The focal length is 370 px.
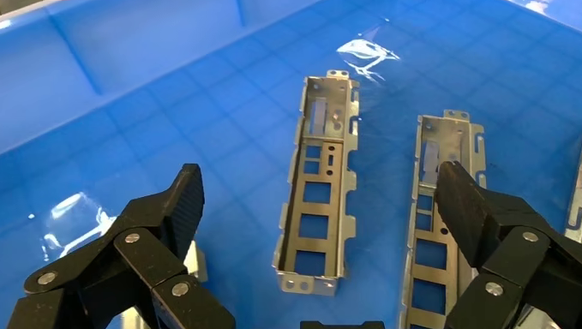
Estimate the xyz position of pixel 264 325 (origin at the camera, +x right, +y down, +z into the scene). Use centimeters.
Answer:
(-1.2, 7.2, 16.9)

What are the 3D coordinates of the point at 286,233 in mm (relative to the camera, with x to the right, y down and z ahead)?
(-2, 33, 182)

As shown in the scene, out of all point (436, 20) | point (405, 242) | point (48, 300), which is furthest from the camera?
point (436, 20)

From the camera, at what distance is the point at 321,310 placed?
0.172 metres

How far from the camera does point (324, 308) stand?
0.567 ft

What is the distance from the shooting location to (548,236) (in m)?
0.105

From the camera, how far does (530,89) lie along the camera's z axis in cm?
24.6

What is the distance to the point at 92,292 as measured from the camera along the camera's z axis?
0.098 metres

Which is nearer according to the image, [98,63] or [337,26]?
[98,63]

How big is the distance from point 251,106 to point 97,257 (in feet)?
0.535

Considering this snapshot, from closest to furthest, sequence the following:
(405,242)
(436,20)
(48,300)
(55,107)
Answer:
1. (48,300)
2. (405,242)
3. (55,107)
4. (436,20)

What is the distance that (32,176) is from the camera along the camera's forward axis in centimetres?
22.6

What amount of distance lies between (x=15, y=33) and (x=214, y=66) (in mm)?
119

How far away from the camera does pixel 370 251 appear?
0.187 meters

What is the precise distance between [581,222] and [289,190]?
0.438 feet

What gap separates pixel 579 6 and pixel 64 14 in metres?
0.353

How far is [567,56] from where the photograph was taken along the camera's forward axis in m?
0.263

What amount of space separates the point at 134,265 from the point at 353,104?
15.8 cm

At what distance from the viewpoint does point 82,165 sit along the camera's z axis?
0.228m

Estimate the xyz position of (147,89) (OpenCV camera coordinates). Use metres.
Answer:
(-0.103, -0.054, 0.266)

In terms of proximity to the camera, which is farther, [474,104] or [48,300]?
[474,104]

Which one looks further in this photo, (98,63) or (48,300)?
(98,63)

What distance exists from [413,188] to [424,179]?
0.016m
